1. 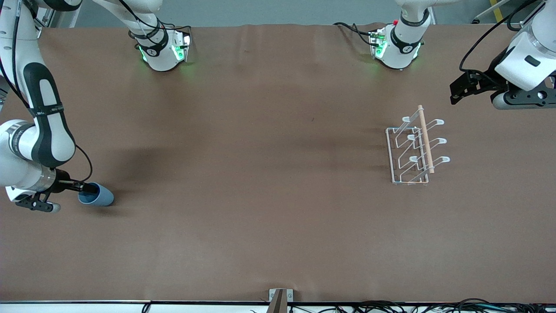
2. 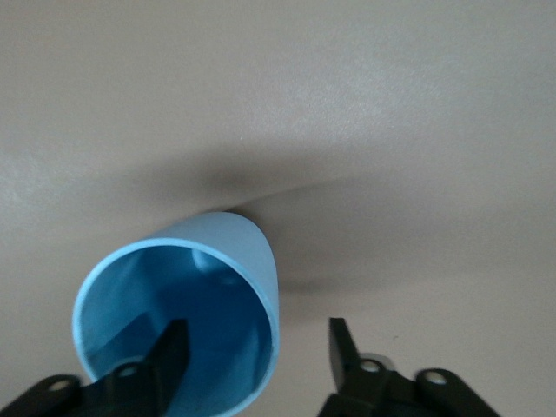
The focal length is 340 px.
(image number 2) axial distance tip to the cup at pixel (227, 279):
7 centimetres
